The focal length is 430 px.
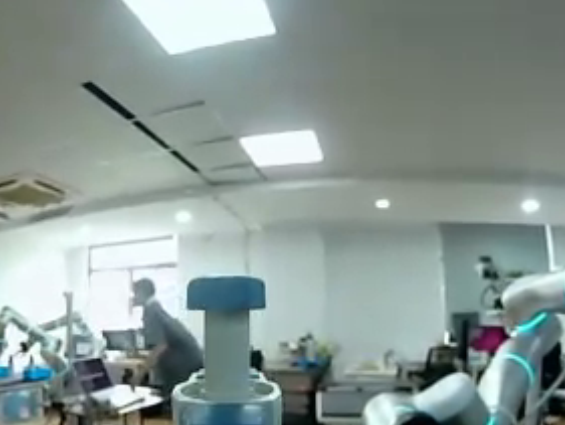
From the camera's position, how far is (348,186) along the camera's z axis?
426.9cm

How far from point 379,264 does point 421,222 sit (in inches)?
31.83

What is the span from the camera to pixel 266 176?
13.957ft

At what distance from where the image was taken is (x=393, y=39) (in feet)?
7.222

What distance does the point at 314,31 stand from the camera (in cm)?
216.3

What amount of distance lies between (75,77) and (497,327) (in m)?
5.194

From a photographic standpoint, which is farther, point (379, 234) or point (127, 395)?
point (379, 234)

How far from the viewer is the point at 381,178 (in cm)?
412.6

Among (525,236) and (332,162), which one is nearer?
(332,162)

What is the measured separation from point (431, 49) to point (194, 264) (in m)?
4.346

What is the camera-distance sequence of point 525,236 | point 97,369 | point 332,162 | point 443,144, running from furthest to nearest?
1. point 525,236
2. point 332,162
3. point 443,144
4. point 97,369

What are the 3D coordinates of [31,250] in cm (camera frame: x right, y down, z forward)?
(-346.8, 37.4, 522.0)

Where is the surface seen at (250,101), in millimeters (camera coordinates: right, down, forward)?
(-198, -763, 2856)

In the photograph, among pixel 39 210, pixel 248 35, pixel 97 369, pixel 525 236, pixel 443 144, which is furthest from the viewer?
pixel 525 236

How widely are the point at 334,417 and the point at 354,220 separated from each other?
3.801 meters

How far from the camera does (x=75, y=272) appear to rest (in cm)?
581.7

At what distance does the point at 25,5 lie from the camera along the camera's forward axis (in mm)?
1608

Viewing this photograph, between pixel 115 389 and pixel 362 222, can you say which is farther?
pixel 362 222

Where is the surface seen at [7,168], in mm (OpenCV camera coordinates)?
(-2426, -546, 3297)

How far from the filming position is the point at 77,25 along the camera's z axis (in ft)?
6.091

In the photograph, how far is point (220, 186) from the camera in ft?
14.331

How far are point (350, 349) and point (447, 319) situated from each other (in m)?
1.344

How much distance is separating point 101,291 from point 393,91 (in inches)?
191.00
